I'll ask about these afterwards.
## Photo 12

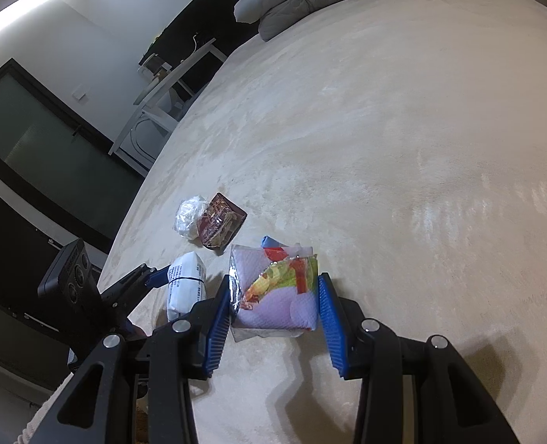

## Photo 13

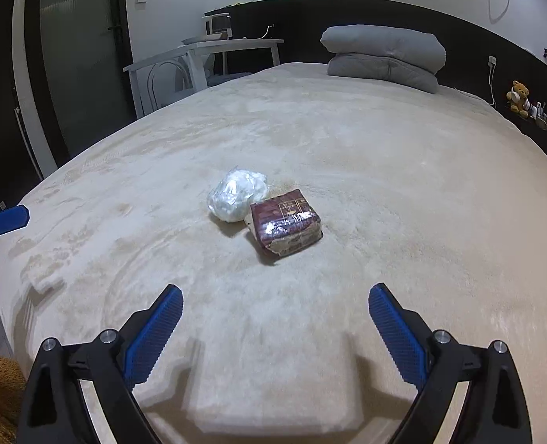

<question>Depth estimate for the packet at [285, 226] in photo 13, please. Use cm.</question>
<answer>approximately 20.2 cm</answer>
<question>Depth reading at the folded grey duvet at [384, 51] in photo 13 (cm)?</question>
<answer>approximately 89.9 cm</answer>
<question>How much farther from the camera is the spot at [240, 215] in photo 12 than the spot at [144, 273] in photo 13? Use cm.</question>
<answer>8.9 cm</answer>
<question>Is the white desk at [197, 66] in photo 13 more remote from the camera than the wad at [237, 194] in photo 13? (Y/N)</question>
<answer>Y</answer>
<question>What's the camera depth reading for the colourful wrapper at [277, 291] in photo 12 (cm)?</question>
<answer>approximately 10.2 cm</answer>
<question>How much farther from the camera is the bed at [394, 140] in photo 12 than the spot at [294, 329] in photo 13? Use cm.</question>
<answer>3.9 cm</answer>
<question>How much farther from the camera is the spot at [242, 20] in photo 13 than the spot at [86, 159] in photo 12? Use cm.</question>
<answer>19.2 cm</answer>
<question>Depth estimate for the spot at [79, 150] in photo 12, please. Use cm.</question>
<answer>approximately 116.7 cm</answer>
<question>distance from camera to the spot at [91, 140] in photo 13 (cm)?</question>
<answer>approximately 104.5 cm</answer>
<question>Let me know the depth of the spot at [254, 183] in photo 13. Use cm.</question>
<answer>approximately 23.4 cm</answer>
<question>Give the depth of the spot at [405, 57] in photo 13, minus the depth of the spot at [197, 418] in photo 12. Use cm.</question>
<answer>70.0 cm</answer>
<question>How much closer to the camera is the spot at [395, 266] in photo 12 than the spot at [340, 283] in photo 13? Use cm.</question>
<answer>3.5 cm</answer>
